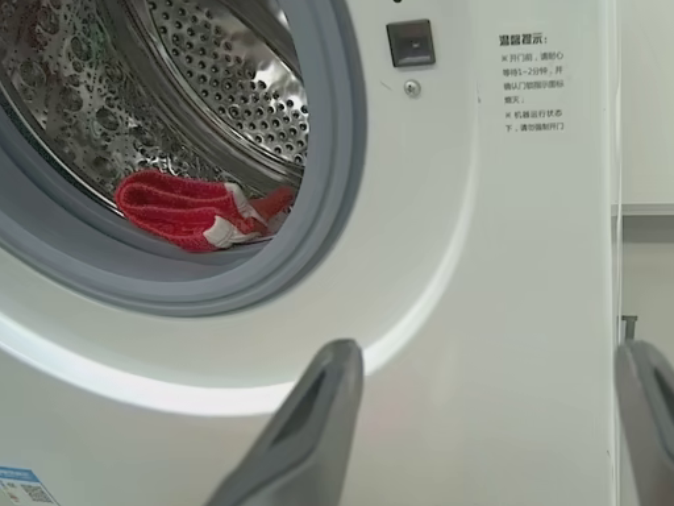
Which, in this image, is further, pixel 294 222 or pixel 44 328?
pixel 44 328

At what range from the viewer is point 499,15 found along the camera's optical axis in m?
0.308

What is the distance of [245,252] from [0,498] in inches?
23.63

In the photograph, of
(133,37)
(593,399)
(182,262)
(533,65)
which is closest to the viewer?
(533,65)

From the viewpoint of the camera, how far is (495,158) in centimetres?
33.7

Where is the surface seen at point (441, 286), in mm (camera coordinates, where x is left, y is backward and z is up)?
(-62, -386, -19)

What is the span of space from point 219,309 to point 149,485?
223 millimetres

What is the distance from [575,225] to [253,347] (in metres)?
0.257

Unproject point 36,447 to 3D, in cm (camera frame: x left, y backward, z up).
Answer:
(27.1, -61.9, -17.8)

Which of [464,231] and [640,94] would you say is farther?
[640,94]

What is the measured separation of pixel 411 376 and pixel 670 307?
2.024 feet

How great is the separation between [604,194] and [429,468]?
0.825 ft

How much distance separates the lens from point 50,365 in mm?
549

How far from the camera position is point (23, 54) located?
67.8 cm

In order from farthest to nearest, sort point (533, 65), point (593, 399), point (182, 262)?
point (182, 262) > point (593, 399) > point (533, 65)

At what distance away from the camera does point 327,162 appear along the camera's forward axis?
0.391 meters

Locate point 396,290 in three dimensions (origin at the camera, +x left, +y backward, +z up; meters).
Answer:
(-0.038, -0.420, -0.024)

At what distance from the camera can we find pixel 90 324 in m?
0.531

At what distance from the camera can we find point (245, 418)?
19.60 inches

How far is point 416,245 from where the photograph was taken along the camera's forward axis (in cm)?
40.0

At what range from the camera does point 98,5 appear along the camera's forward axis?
0.808 m

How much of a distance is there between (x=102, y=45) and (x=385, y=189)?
53.1 centimetres

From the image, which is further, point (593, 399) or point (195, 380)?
point (195, 380)
